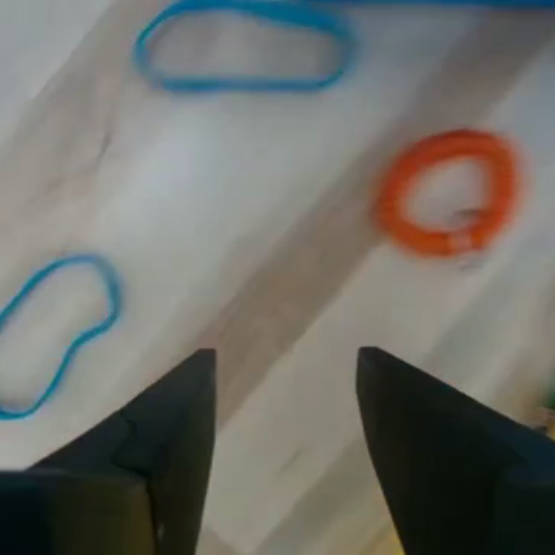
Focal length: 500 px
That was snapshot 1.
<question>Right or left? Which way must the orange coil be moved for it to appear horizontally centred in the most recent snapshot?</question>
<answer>left</answer>
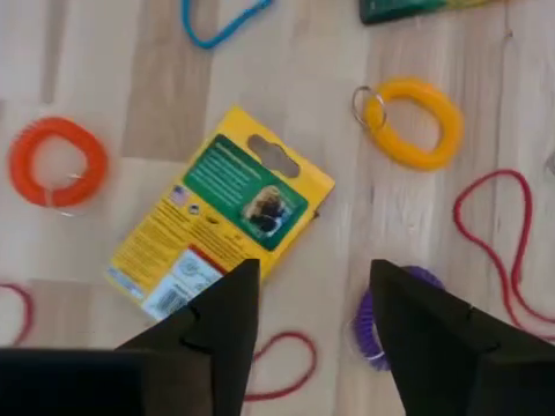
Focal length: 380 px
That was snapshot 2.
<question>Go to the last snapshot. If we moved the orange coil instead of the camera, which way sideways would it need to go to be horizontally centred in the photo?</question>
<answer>right</answer>
